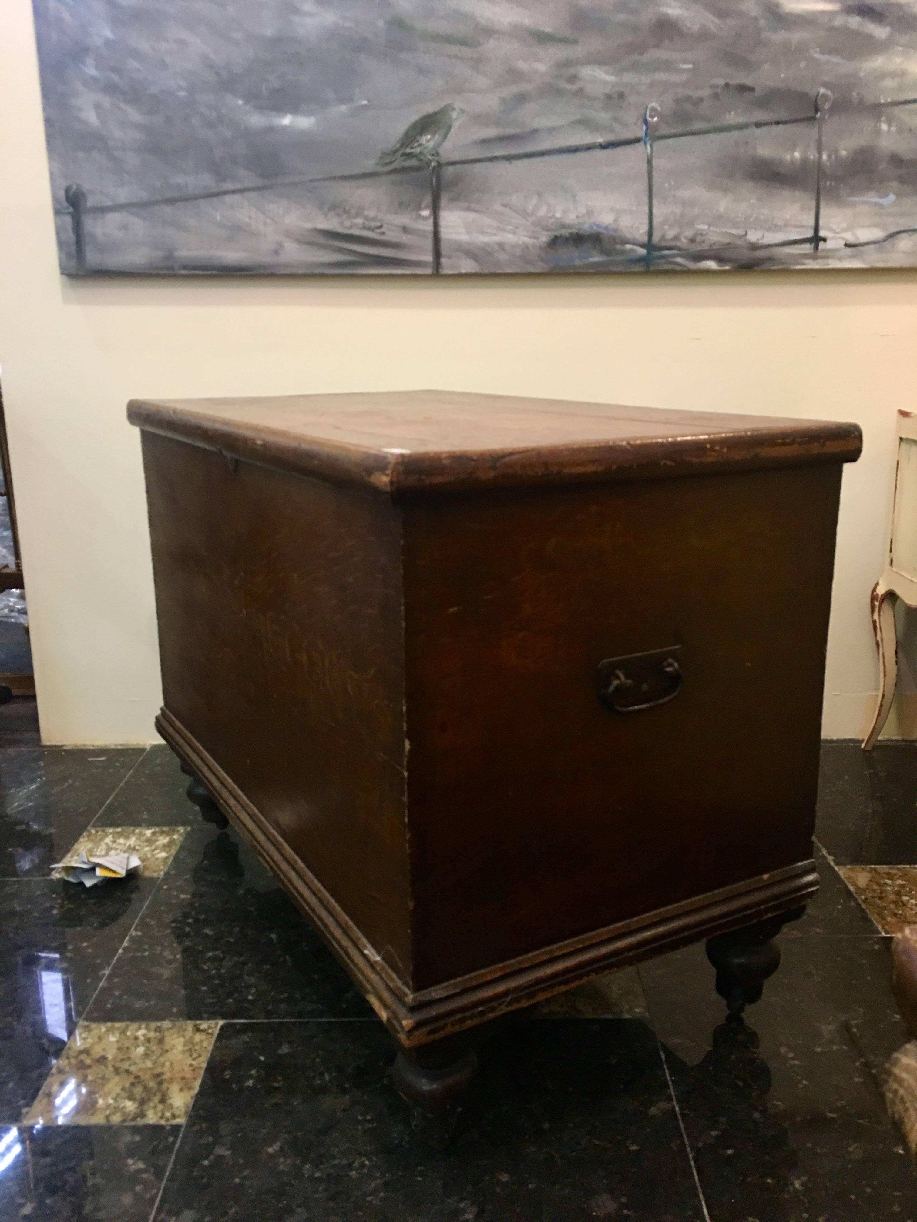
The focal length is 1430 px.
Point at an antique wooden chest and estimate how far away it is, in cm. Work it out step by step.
Pixel: (500, 675)
Endpoints: (153, 533), (813, 807)
Apparent size = √((813 - 153)² + (807 - 533)²) = 715 px
Real size ≈ 93.7 cm
Distance from the camera = focal length · real size / apparent size = 1430 · 93.7 / 715 = 187.4 cm
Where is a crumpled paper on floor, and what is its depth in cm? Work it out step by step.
Pixel: (97, 868)
Endpoints: (53, 874), (139, 863)
Apparent size = √((139 - 53)² + (874 - 863)²) = 87 px
Real size ≈ 16.2 cm
Distance from the camera = focal length · real size / apparent size = 1430 · 16.2 / 87 = 266.3 cm
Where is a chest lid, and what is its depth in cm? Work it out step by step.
Pixel: (488, 439)
Endpoints: (127, 414), (861, 445)
Apparent size = √((861 - 127)² + (445 - 414)²) = 735 px
Real size ≈ 94.4 cm
Distance from the camera = focal length · real size / apparent size = 1430 · 94.4 / 735 = 183.7 cm
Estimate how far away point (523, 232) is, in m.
3.011
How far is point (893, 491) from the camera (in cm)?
322.1
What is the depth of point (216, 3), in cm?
286.6
